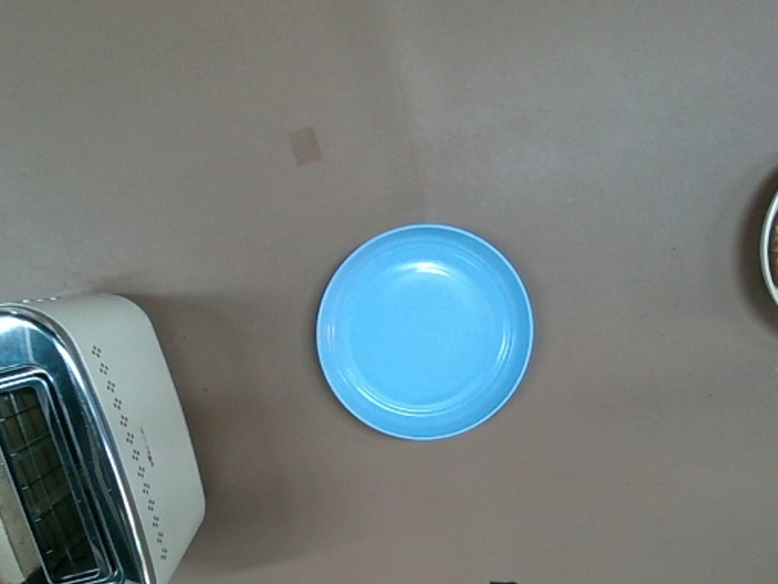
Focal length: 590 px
If every pixel's y were replaced by height minus y, which side would the toaster land on, left or right? Left
Would shoving the toaster leftward bring it closer to the middle of the picture? No
